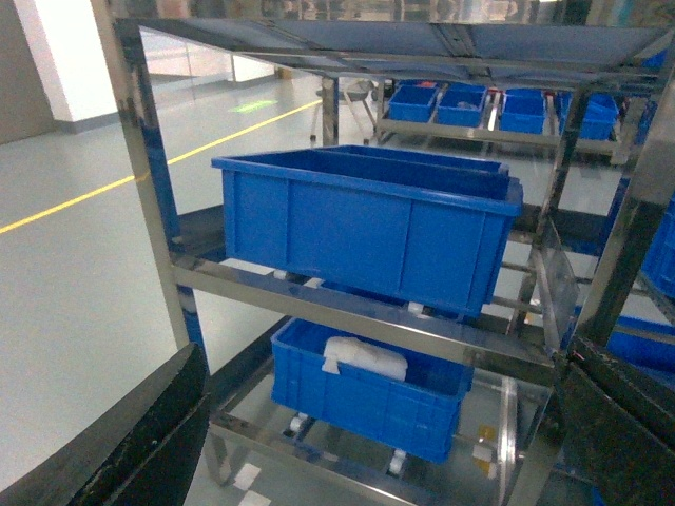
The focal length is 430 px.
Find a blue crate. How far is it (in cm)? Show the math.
Location: (411, 415)
Edges: (276, 361), (457, 416)
Size in the image = sqrt((457 - 276)**2 + (416 - 361)**2) = 189 px
Real size ~ 39.7 cm
Depth = focal length * real size / size in the image = 430 * 39.7 / 189 = 90.3 cm
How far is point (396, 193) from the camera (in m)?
0.58
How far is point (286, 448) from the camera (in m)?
0.89
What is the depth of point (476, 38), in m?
0.50
